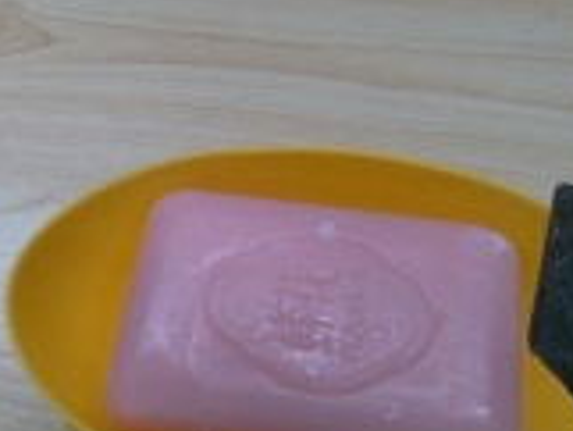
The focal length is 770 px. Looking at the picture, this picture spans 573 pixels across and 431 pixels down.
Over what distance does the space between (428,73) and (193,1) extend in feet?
0.27

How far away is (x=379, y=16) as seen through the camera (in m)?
0.26

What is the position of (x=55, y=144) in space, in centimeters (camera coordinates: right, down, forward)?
(-7.3, -2.3, 23.7)

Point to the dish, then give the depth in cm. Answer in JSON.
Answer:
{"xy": [83, 290], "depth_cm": 16.5}

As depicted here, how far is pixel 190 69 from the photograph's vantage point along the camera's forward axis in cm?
25.2

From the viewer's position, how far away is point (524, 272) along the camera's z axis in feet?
0.55

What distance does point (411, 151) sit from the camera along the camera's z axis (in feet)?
0.77

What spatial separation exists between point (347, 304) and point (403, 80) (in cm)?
11.6

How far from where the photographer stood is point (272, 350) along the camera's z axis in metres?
0.15

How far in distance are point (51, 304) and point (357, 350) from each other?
0.06 meters

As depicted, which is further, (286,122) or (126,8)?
(126,8)

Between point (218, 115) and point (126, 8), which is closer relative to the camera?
point (218, 115)

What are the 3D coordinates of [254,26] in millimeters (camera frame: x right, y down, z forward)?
(-11, -64, 261)

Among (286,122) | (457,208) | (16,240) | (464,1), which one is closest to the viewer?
(457,208)

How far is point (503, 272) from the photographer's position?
0.519ft

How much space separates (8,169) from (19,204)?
0.01 meters

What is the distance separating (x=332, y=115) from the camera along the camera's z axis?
24.2cm

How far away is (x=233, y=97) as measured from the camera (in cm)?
24.6
